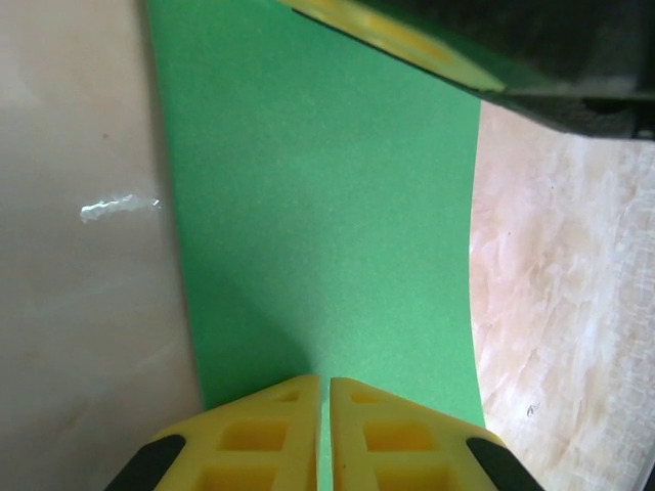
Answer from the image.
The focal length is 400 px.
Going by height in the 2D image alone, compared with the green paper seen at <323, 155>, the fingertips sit lower.
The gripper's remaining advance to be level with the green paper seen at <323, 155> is 0.019 metres.
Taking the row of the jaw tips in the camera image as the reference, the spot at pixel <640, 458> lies below it.
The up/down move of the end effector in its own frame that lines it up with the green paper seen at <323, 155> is 0.051 metres up.
